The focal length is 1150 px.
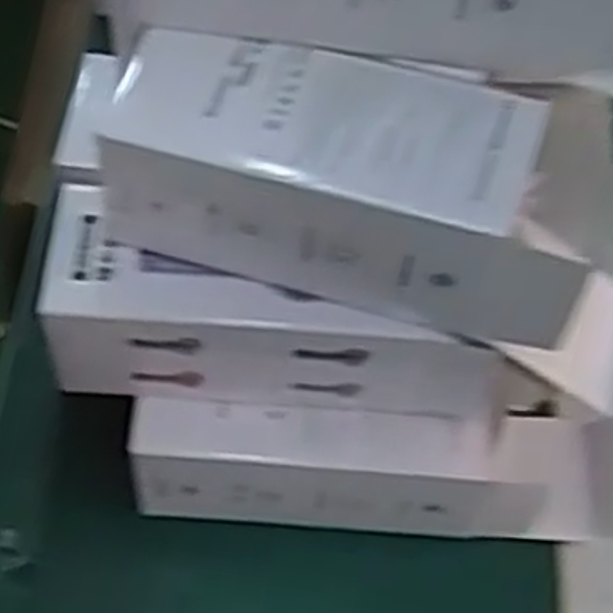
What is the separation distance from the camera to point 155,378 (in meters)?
0.524

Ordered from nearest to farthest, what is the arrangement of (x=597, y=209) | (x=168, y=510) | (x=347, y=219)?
(x=347, y=219), (x=597, y=209), (x=168, y=510)

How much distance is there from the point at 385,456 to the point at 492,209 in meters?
0.134

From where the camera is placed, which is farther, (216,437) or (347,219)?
(216,437)

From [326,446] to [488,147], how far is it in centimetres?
15.7

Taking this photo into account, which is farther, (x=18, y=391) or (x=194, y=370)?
(x=18, y=391)

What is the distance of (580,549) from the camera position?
580 millimetres

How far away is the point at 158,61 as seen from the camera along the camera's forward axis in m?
0.495

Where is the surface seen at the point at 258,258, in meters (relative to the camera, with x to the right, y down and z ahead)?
(-0.020, -0.020, 0.487)

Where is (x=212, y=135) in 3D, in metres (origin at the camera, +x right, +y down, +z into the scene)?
(-0.037, -0.066, 0.451)

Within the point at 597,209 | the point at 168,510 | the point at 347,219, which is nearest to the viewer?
the point at 347,219

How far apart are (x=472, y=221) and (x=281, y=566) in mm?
242

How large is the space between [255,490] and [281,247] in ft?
0.442

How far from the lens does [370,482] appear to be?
0.532 metres

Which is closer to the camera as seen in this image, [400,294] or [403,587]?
[400,294]

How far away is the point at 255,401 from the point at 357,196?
14.2cm

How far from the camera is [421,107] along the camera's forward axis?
46.1 centimetres

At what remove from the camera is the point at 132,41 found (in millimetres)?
512

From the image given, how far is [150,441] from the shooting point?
52.9 cm

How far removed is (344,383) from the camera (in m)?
0.528

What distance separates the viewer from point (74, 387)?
53.3 centimetres

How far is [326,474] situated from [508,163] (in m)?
0.165

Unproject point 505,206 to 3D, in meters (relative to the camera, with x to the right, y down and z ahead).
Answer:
(0.075, -0.038, 0.460)
